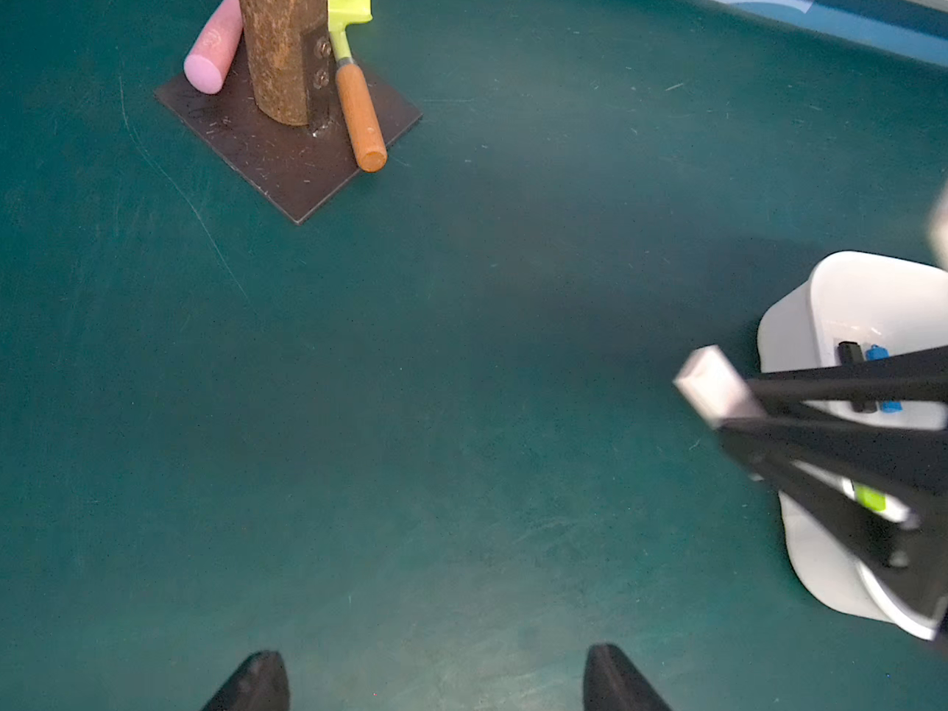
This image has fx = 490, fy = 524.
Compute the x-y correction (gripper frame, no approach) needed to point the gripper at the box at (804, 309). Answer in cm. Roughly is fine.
26 centimeters right and 4 centimeters down.
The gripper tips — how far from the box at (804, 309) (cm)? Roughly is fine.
37 centimeters.
